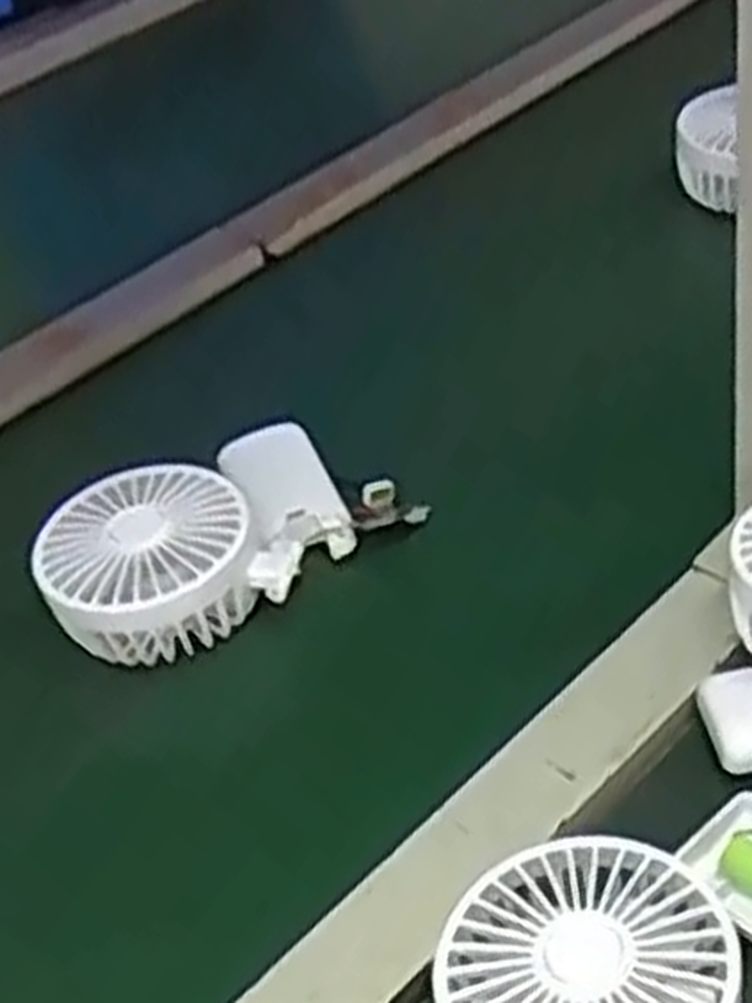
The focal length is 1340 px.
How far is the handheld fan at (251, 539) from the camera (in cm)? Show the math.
Edge pixels: (89, 654), (388, 480)
Actual size ~ 14.7 cm
Size in the image = sqrt((388 - 89)**2 + (654 - 480)**2) = 346 px
Depth = focal length * actual size / size in the image = 1340 * 14.7 / 346 = 56.9 cm
